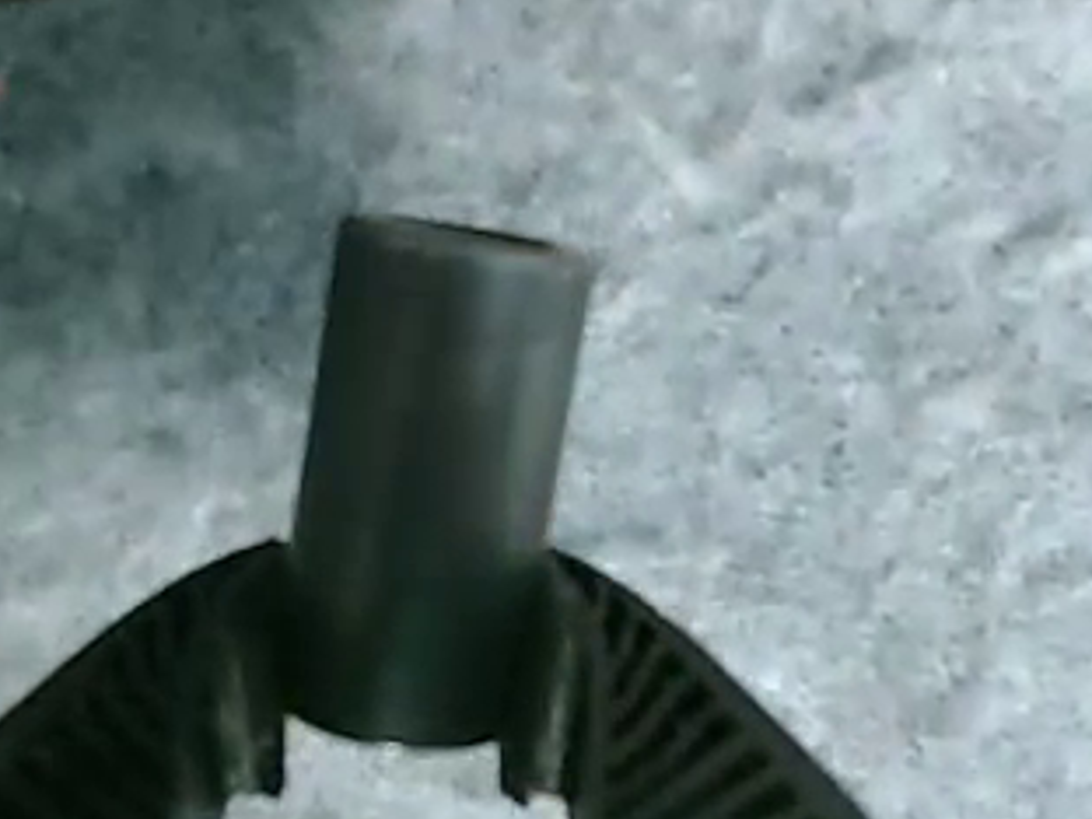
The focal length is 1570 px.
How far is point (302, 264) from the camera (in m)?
0.163
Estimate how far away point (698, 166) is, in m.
0.175
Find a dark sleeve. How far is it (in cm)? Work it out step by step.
Pixel: (439, 421)
Edge pixels: (396, 740), (465, 227)
Apparent span = sqrt((465 - 396)^2 + (740 - 227)^2) = 518 px
Physical span ≈ 3.8 cm
Distance from the camera = focal length * physical span / apparent span = 1570 * 3.8 / 518 = 11.5 cm
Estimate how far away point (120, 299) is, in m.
0.159
